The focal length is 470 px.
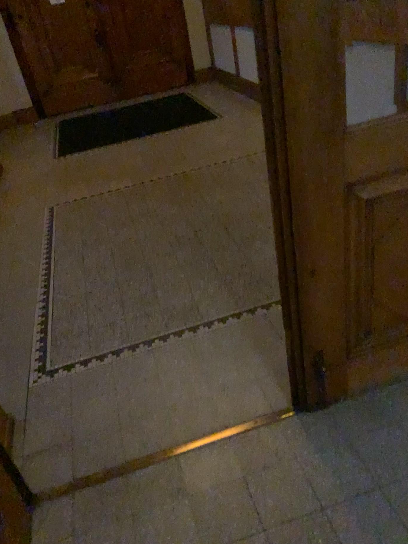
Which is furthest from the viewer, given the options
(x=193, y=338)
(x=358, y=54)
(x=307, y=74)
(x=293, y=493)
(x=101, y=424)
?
(x=358, y=54)

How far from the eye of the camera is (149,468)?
1734 millimetres

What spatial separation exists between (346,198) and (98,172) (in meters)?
3.85

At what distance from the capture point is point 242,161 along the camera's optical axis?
14.2ft

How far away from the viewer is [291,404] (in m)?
1.87

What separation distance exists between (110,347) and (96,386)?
0.87 ft

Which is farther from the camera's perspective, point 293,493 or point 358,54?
point 358,54

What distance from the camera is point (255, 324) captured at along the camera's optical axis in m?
2.34

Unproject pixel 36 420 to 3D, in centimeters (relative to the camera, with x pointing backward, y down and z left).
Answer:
(-205, 64, 73)

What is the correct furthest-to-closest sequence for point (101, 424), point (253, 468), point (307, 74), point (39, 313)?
point (39, 313) > point (101, 424) > point (253, 468) > point (307, 74)

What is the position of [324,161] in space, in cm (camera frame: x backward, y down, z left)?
(-132, -31, -34)

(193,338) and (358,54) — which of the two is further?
(358,54)

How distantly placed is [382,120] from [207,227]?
6.67 ft

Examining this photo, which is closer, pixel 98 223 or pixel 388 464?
pixel 388 464

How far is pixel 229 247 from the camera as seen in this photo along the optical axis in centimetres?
303

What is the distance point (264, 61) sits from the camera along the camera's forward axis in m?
1.19

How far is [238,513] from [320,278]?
2.65 ft

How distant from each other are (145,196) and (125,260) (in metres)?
1.10

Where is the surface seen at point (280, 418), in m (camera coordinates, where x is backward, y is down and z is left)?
(-1.83, 0.57, -0.30)

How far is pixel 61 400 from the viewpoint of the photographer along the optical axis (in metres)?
2.12

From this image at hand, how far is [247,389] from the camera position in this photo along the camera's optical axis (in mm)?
1983

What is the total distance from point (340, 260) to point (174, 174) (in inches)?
121

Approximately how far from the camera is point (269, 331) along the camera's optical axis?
2.28 m
